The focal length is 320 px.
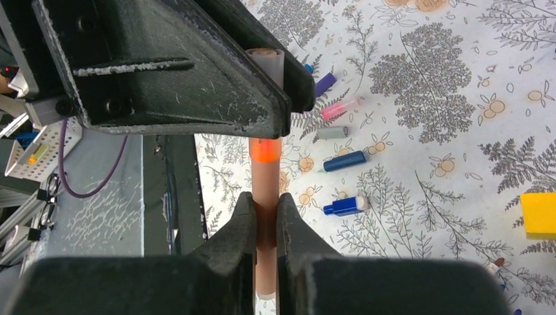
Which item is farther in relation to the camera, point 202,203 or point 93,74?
point 202,203

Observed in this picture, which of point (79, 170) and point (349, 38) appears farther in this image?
point (79, 170)

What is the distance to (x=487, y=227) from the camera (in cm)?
23.0

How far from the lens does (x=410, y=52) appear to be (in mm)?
320

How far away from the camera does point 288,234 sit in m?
0.093

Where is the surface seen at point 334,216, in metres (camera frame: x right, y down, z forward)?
(0.054, 0.056, 0.303)

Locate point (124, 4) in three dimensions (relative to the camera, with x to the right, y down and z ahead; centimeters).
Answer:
(-5.2, -5.1, 10.4)

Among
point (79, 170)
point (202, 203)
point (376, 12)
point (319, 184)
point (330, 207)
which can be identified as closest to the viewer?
point (330, 207)

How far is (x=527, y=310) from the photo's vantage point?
0.202m

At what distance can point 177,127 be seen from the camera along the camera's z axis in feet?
0.369

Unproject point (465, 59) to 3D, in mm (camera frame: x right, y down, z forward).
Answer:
(168, -88, 285)

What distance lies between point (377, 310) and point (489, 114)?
0.282 metres

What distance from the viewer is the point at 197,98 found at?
0.350 feet

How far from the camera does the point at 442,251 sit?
0.241 m

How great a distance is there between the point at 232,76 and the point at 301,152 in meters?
0.263

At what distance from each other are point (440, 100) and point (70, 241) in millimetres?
678

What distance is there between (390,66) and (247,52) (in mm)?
263

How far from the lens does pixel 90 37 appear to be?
114mm

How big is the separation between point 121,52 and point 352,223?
0.237 meters

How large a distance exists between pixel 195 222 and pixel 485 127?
335mm

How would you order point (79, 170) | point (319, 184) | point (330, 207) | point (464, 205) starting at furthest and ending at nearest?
point (79, 170) > point (319, 184) > point (330, 207) > point (464, 205)

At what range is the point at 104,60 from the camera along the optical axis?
11.9cm

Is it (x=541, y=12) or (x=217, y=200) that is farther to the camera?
(x=217, y=200)
